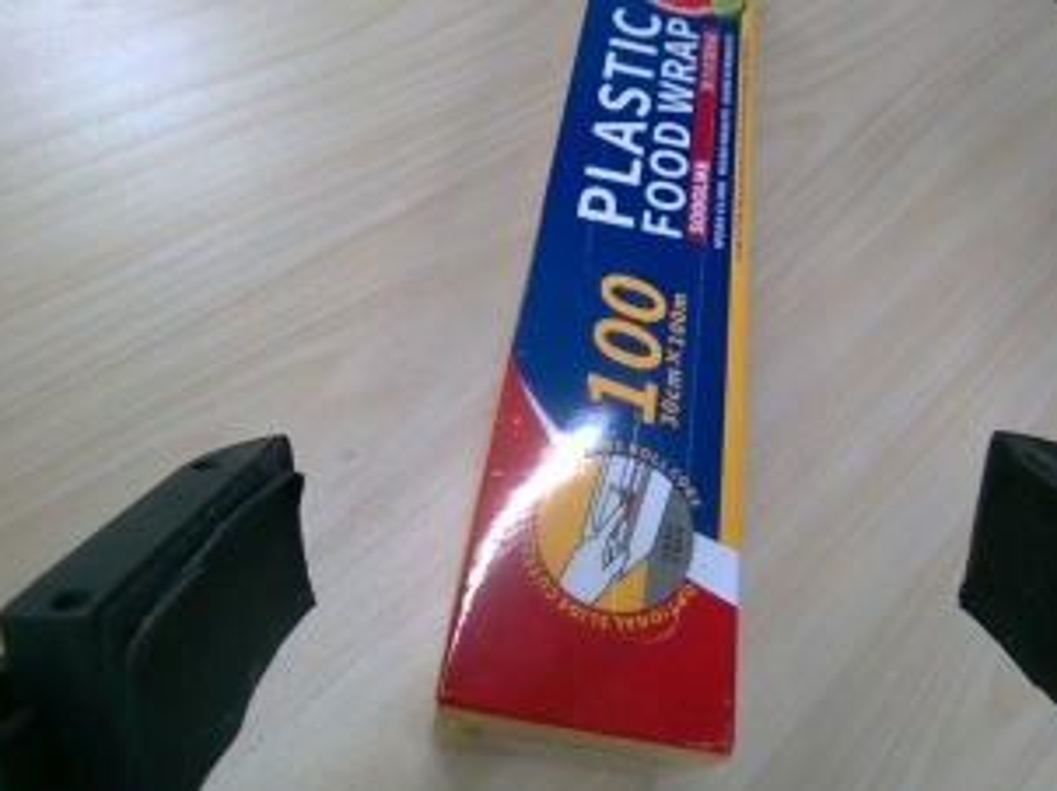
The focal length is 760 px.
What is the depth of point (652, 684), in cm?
13.0
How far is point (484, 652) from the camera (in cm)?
12.7
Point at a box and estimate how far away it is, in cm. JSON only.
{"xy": [589, 663], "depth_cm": 13.0}
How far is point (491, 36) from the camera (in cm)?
28.2
